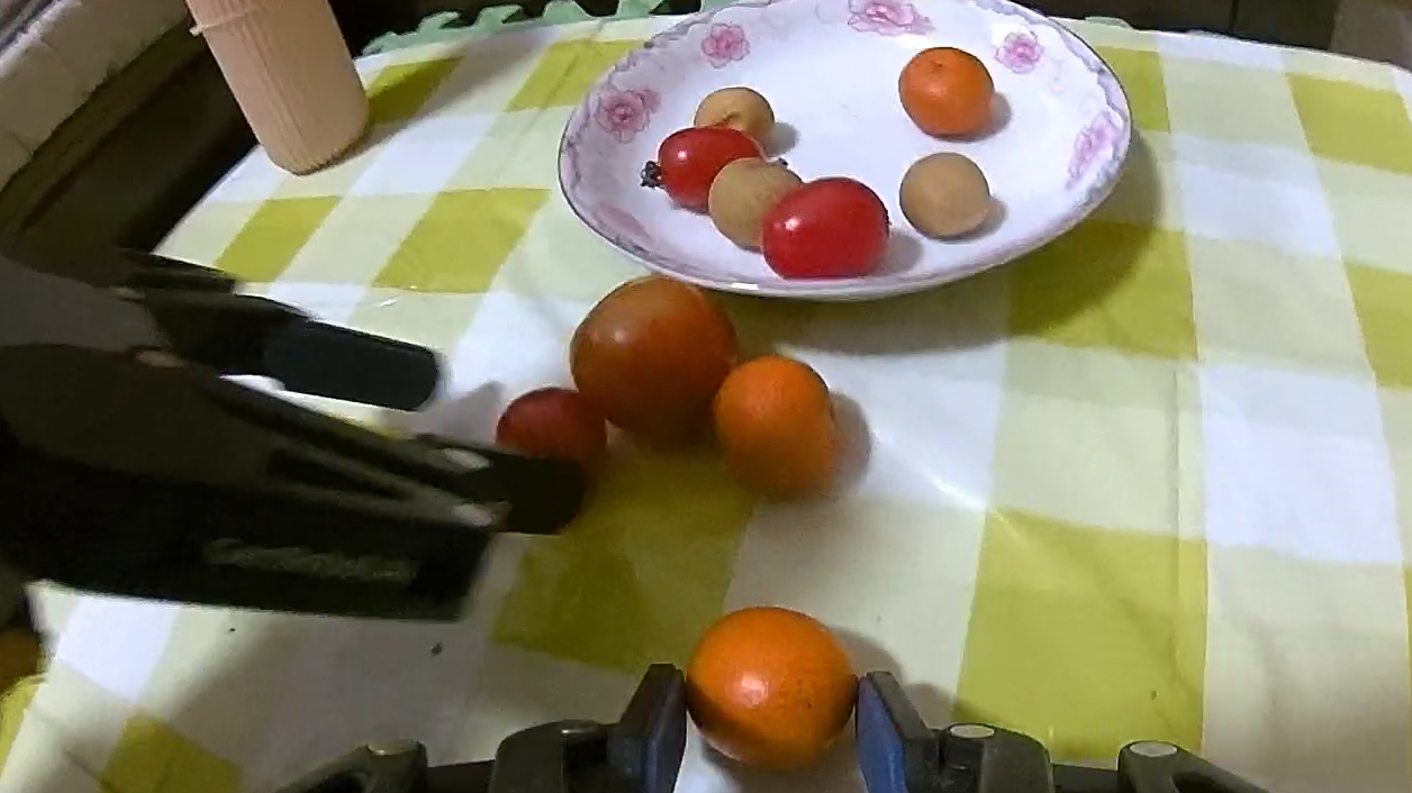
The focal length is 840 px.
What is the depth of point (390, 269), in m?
0.29
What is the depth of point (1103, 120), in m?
0.23
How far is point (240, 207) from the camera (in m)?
0.34
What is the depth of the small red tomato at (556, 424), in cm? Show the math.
Actual size ≈ 2.8 cm
Edge pixels: (505, 408), (607, 440)
Size in pixels = √((607 - 505)² + (440 - 408)²) = 107 px
Depth = focal length × actual size / size in pixels = 840 × 2.8 / 107 = 22.0 cm
